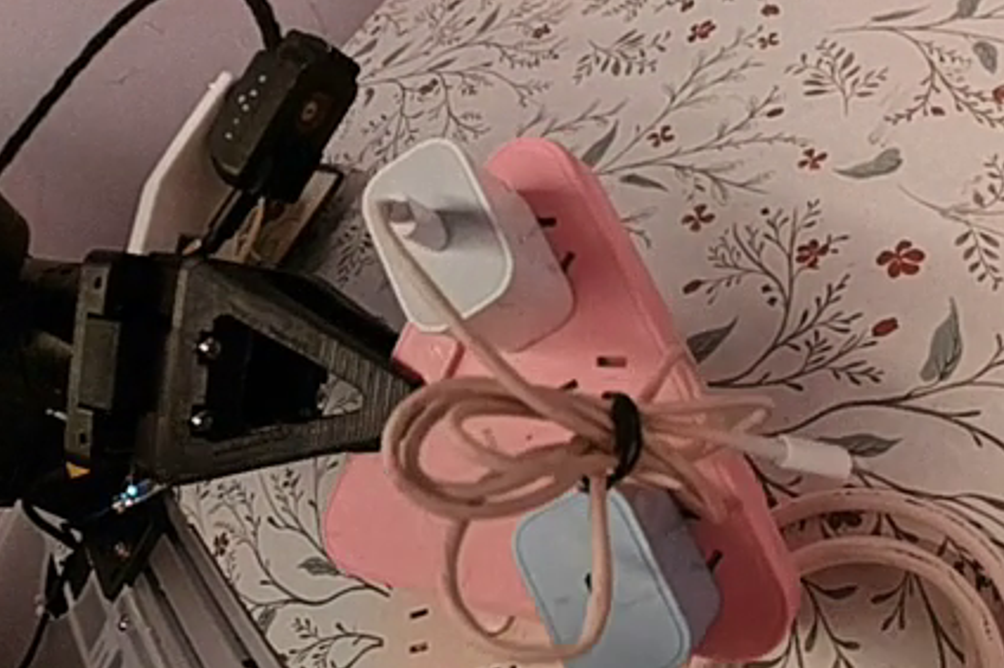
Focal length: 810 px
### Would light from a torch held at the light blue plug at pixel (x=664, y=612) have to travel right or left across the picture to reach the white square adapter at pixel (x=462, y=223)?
Left

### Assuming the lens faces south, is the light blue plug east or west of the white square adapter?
West

